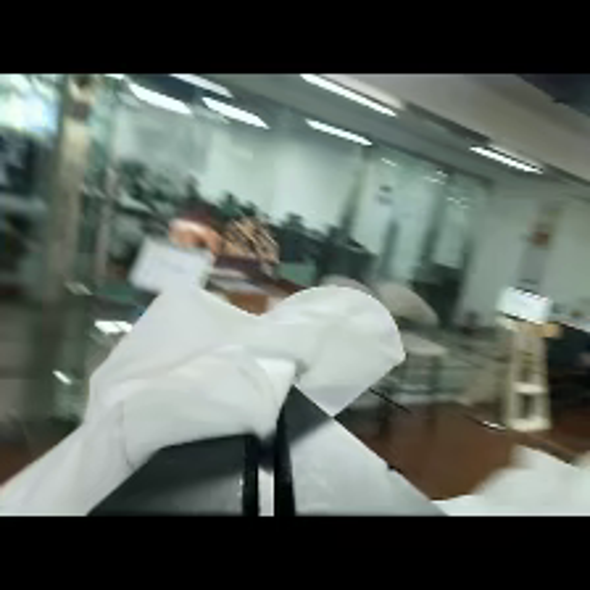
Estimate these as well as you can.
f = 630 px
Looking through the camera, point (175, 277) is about 1.94 m away.
